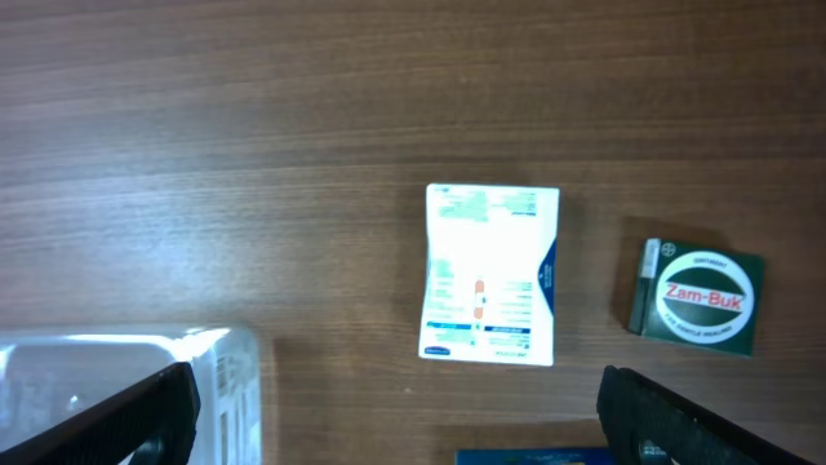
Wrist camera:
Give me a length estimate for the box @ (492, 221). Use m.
~0.106 metres
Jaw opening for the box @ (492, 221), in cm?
~7.5 centimetres
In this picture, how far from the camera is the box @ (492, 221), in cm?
~25.4 centimetres
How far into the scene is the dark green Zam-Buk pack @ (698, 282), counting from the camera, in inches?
~10.0 inches
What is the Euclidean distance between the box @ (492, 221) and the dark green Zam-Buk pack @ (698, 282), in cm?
~13.3 centimetres
